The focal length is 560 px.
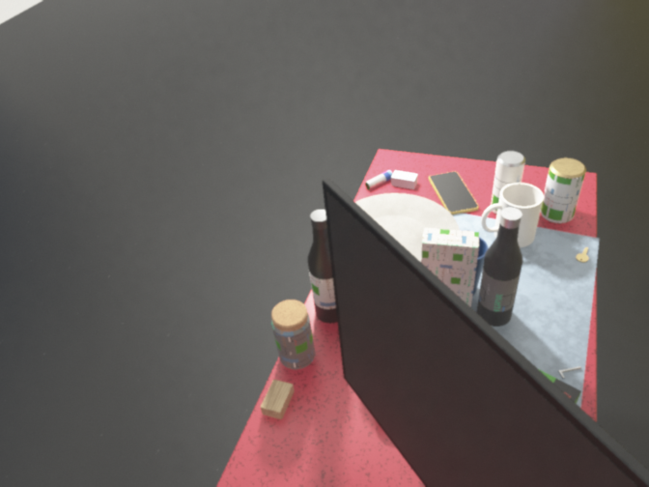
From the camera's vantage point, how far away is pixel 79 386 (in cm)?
202.6

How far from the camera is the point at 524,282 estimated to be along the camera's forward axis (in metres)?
1.062

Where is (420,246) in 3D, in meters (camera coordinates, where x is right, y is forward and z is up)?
(0.195, 1.152, -0.007)

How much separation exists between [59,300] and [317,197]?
1.237 m

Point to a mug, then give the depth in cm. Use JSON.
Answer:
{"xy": [521, 198], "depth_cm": 114.0}

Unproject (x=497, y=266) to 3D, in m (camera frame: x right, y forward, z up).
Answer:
(0.275, 0.901, -0.036)

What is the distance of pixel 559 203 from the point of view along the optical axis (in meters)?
1.138

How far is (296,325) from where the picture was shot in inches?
34.87

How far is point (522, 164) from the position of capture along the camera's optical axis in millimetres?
1122

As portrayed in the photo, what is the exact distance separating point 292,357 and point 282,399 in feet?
0.234

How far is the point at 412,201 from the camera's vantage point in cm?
124.4

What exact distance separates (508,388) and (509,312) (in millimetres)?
597

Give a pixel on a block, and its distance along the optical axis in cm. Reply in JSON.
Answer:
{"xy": [404, 180], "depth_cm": 129.5}

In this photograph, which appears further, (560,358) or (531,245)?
(531,245)

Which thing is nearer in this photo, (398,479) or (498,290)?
(398,479)

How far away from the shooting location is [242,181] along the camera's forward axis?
2.890 m

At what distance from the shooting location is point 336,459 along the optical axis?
0.837 metres

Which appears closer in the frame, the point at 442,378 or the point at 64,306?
the point at 442,378

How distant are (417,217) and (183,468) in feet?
3.724

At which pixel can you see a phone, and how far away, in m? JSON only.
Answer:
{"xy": [453, 192], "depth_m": 1.266}
